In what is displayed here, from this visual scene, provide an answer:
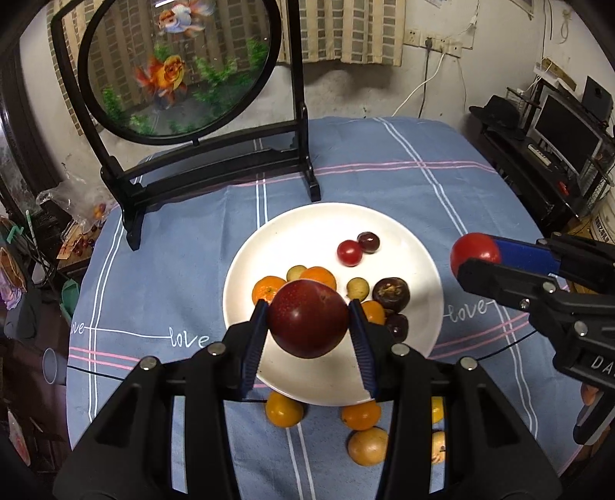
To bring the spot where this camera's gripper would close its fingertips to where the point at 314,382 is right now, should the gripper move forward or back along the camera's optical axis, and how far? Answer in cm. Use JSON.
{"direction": "forward", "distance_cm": 8.4}

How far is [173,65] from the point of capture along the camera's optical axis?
0.21 meters

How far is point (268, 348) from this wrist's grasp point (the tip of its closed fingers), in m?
0.14

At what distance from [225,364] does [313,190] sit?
330 millimetres

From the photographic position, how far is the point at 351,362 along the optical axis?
0.755 ft

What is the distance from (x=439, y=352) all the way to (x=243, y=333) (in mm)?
249

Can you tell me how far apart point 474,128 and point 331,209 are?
134.4cm

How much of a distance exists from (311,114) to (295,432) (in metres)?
1.09

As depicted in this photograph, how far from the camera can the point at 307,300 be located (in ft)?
0.35

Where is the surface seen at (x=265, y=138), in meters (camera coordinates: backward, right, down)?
(-0.494, -0.096, -0.238)

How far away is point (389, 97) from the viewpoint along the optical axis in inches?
35.20

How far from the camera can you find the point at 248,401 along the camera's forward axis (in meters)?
0.21

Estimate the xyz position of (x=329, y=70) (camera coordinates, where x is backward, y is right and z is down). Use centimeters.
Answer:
(-77.7, 9.0, -71.1)

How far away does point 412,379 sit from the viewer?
2.38 inches

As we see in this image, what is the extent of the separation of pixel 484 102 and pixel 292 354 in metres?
1.51

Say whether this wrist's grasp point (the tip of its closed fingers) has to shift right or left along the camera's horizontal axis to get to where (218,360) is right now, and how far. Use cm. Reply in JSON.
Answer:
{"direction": "left", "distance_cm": 3.0}

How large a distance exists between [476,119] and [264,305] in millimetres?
1505

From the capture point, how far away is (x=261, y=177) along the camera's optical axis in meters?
0.42

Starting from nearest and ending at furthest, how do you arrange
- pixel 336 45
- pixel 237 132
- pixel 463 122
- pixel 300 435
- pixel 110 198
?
pixel 300 435
pixel 237 132
pixel 336 45
pixel 110 198
pixel 463 122

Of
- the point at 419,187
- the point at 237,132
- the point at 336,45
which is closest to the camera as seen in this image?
the point at 237,132

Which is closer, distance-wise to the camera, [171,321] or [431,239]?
[171,321]

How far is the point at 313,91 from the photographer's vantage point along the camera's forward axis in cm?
85.7

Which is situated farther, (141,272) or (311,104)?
(311,104)

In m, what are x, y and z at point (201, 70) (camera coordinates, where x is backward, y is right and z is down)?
(-0.231, -0.143, -0.234)

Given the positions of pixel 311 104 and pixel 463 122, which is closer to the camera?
pixel 311 104

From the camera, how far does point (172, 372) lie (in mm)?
65

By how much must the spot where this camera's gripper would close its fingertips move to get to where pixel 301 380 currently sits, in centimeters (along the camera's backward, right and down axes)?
(-8.4, -0.6, 10.6)
